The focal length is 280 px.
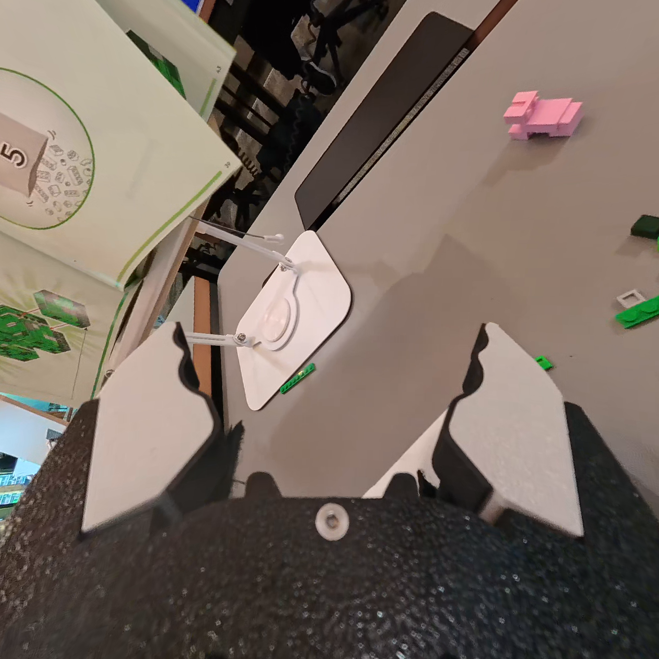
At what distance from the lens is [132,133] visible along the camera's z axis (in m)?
0.169

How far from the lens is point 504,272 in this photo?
193 millimetres

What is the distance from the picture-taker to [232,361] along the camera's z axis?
1.532 feet

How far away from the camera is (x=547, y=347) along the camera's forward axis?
0.546 feet

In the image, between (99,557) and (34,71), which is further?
(34,71)

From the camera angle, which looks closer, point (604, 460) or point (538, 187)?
point (604, 460)

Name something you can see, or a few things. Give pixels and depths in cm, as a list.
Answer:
- small green strip (298,379): 32.6 cm
- black panel (378,117): 32.9 cm

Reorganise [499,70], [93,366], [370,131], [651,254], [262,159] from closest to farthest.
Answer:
[651,254] → [499,70] → [93,366] → [370,131] → [262,159]

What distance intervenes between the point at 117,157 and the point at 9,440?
3.098ft

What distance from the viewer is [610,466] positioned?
63 mm

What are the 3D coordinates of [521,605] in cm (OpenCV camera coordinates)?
(2.8, 4.1, 4.1)

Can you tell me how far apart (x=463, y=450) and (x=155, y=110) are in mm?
238

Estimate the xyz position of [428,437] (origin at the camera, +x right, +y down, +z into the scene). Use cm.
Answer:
(6.5, 7.0, 18.0)

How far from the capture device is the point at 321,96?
6.446 feet

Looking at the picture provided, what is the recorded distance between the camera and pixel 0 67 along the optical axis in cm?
15.3

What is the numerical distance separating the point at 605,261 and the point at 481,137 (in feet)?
0.469

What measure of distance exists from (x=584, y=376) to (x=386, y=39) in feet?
1.469

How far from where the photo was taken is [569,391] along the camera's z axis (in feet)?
0.510
